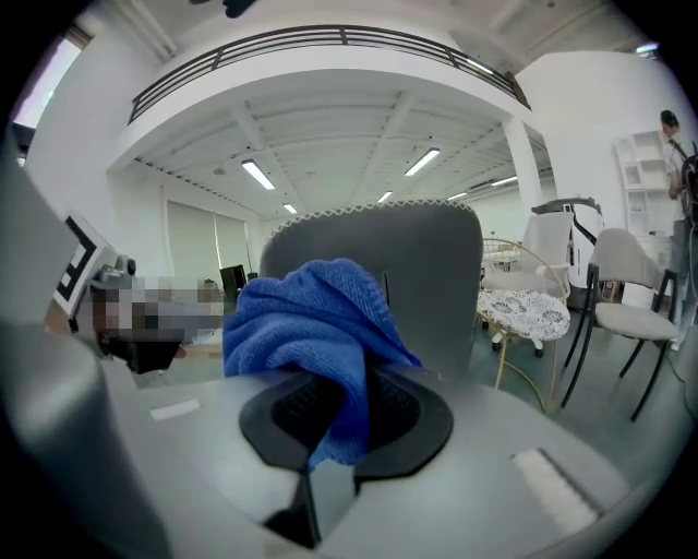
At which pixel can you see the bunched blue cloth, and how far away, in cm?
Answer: column 304, row 317, 8.6 cm
